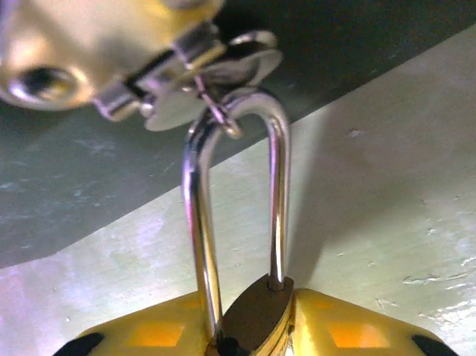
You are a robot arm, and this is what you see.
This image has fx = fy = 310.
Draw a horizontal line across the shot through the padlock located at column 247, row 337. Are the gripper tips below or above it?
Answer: above
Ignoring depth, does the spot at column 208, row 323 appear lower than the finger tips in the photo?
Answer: yes
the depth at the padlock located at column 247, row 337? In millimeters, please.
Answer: 75
